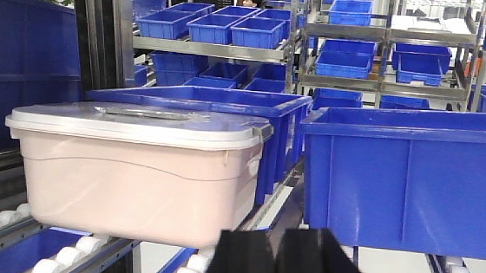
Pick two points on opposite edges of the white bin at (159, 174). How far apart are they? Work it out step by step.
Actual size ≈ 30.0 cm
Endpoints: (23, 163), (256, 183)
Apparent size = √((256 - 23)² + (183 - 163)²) = 234 px
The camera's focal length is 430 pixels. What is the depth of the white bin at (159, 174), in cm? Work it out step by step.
Depth = focal length × actual size / apparent size = 430 × 30.0 / 234 = 55.1 cm
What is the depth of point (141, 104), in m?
0.759
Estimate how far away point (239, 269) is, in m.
0.097
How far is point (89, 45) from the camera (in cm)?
90.3
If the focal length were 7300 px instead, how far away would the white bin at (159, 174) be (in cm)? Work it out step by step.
Depth = focal length × actual size / apparent size = 7300 × 30.0 / 234 = 935.9 cm
